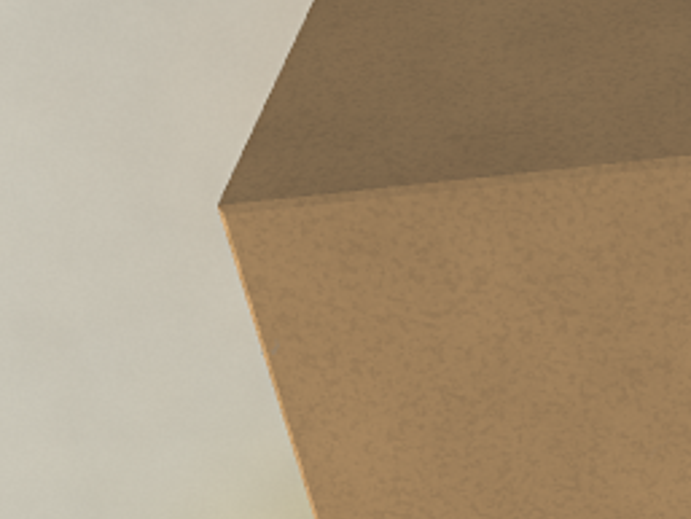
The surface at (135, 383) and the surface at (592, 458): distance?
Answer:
I get 13.7 centimeters.
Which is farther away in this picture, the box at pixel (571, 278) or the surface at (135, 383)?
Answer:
That would be the surface at (135, 383).
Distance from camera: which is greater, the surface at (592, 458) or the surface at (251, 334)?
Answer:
It would be the surface at (251, 334).
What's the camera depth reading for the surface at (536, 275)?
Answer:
Somewhere near 15.4 centimeters.
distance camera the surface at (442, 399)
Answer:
That's 16.6 centimeters.
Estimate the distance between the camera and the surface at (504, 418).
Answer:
Roughly 16.6 centimeters from the viewpoint.
